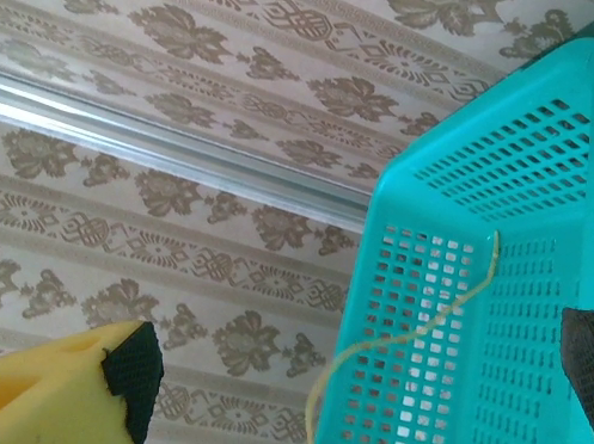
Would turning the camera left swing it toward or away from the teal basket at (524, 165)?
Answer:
Away from.
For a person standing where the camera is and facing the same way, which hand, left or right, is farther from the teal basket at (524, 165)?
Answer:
Left.
